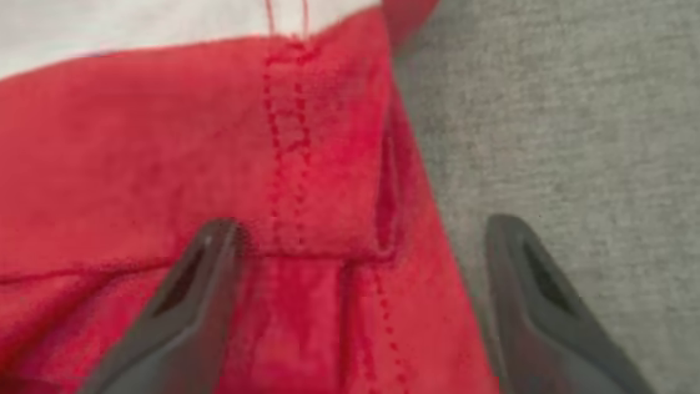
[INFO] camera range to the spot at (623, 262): 94 mm
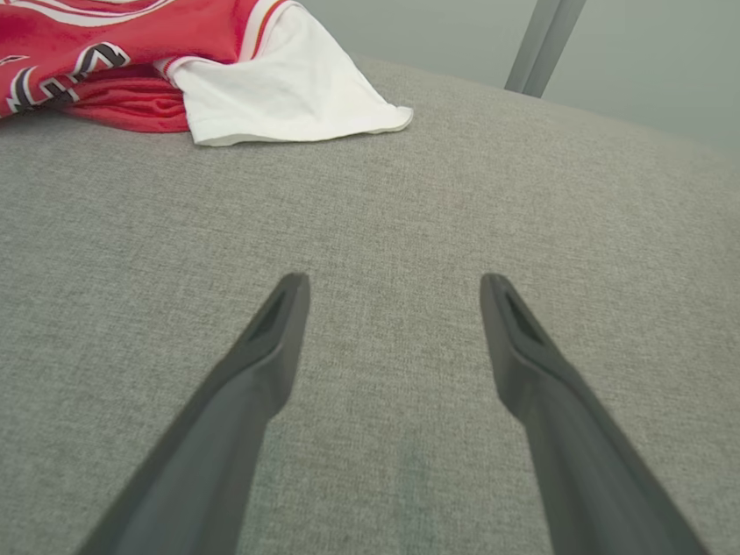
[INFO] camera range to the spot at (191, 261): 172 mm
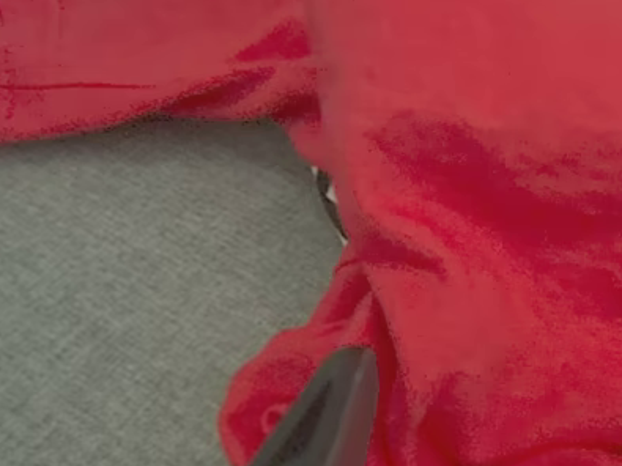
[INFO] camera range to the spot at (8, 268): 174 mm
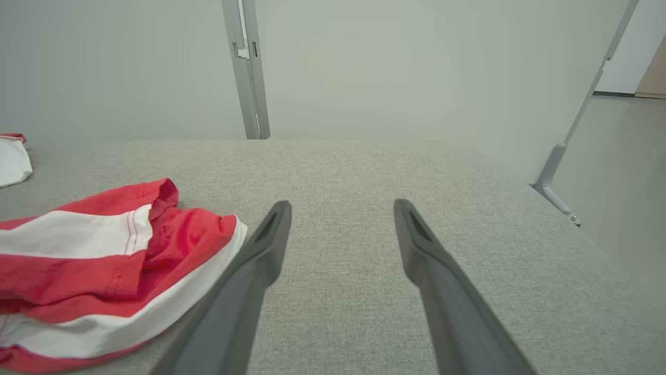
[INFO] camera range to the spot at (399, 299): 201 mm
